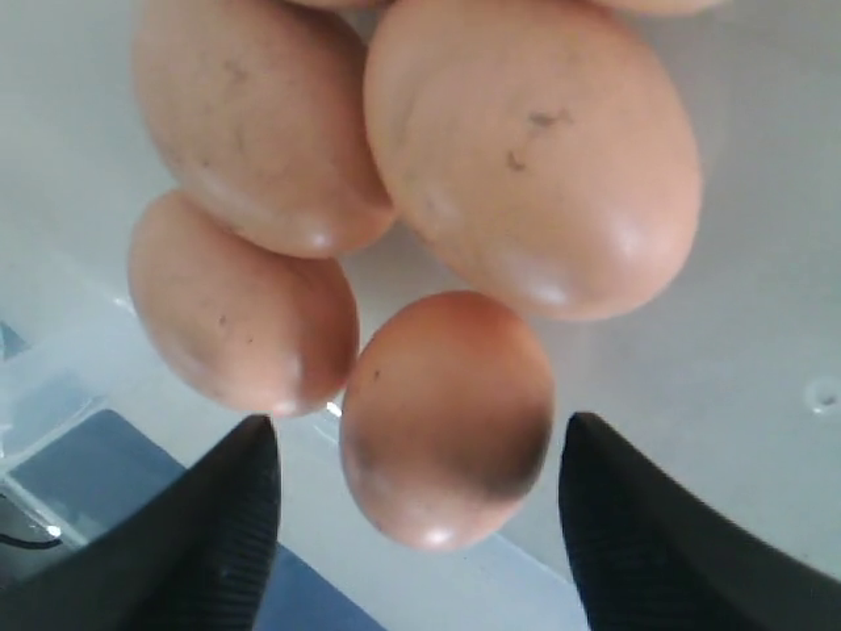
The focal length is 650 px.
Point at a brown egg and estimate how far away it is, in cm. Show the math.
Pixel: (451, 395)
Endpoints: (347, 392), (545, 449)
Apparent size = √((545 - 347)² + (449 - 392)²) = 206 px
Actual size ≈ 3.9 cm
Depth = focal length × actual size / apparent size = 650 × 3.9 / 206 = 12.3 cm
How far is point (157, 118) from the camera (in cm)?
11.3
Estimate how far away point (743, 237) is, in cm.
11.9
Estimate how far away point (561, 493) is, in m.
0.119
